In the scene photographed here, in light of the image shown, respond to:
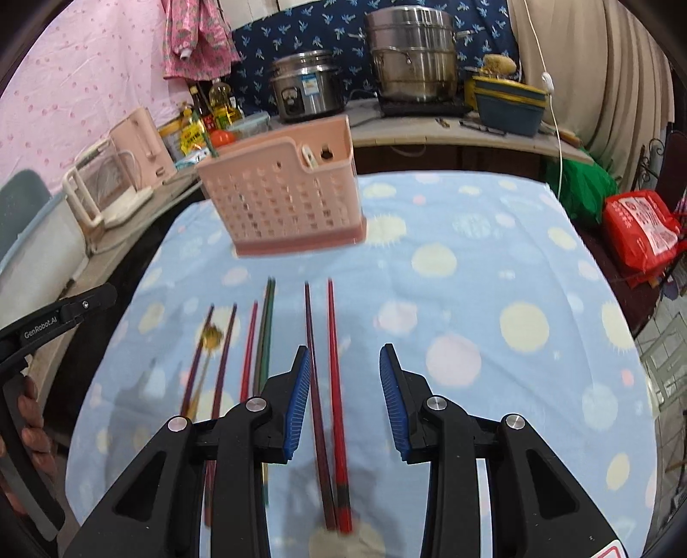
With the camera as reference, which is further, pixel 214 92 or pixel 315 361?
pixel 214 92

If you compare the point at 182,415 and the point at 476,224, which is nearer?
the point at 182,415

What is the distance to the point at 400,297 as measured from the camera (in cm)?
25.8

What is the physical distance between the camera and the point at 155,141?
0.468 m

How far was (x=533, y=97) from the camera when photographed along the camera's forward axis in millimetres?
398

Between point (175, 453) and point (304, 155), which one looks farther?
point (304, 155)

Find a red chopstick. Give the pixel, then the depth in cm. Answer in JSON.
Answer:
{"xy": [333, 365], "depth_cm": 22.0}

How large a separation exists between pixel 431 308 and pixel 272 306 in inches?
6.49

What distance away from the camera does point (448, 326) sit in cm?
22.5

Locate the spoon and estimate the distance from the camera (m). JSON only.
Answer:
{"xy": [211, 337], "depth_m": 0.264}

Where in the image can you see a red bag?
(644, 228)

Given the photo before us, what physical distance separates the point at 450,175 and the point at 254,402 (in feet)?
1.533

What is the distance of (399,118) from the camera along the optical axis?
649 mm

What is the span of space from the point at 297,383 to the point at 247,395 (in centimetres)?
15.4

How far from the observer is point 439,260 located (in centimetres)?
28.3

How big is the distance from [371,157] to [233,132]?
1.515ft

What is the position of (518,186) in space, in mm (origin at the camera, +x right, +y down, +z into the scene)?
(306, -182, 374)

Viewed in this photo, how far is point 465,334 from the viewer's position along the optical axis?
21.6cm

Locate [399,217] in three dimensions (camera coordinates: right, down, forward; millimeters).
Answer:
(73, -96, 348)

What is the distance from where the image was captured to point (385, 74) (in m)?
0.591
